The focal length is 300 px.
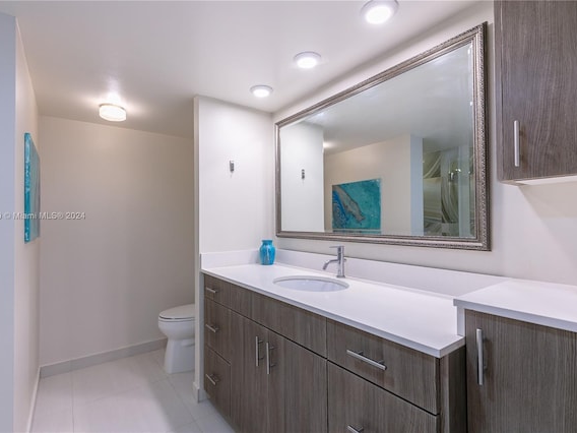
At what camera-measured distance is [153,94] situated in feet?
7.07

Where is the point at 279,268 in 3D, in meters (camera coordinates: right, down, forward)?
(-0.07, 0.38, 2.18)

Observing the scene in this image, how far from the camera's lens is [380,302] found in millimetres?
1286

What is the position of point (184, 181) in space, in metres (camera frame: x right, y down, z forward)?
(-1.14, -0.38, 3.26)

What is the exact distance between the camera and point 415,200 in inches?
61.5

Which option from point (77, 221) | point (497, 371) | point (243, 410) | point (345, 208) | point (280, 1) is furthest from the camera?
point (77, 221)

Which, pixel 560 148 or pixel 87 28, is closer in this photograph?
pixel 560 148

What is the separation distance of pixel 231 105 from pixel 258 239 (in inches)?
42.6

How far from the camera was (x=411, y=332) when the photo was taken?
3.06ft

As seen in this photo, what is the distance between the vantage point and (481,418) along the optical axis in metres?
0.87

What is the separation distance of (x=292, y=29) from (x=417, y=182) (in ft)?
3.19

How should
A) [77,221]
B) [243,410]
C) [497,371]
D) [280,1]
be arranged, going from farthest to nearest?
[77,221]
[243,410]
[280,1]
[497,371]

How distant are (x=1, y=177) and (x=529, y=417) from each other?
2.07 meters

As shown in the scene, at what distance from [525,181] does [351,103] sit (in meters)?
1.10

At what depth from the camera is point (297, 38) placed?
5.00 ft

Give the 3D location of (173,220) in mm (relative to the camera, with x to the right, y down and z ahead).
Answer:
(-1232, 39, 3179)

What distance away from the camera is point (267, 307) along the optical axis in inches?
58.3

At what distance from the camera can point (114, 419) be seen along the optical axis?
6.30ft

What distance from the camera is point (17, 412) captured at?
1412 millimetres

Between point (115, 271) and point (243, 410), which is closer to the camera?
point (243, 410)

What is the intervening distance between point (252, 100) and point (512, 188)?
69.9 inches

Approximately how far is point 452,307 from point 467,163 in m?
0.63

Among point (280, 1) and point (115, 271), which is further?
point (115, 271)
